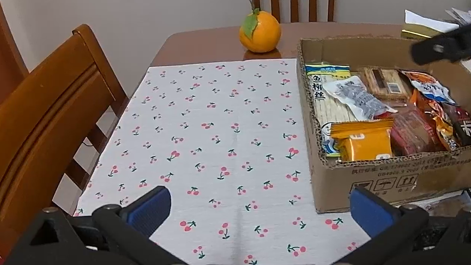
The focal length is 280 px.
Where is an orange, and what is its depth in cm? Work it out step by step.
Position in the image: (259, 35)
Endpoints: (250, 51), (270, 13)
Size in pixels = √((270 − 250)² + (51 − 13)²) = 43 px
Real size ≈ 8.1 cm
Depth = focal length × real size / size in pixels = 280 × 8.1 / 43 = 52.7 cm
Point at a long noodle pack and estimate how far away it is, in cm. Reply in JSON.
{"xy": [329, 103], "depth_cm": 34.6}
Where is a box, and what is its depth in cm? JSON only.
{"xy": [406, 182], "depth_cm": 23.5}
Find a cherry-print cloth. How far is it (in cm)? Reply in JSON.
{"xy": [207, 133], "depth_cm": 36.8}
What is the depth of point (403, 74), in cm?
40.1
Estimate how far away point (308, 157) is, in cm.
30.7
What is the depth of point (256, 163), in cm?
32.5
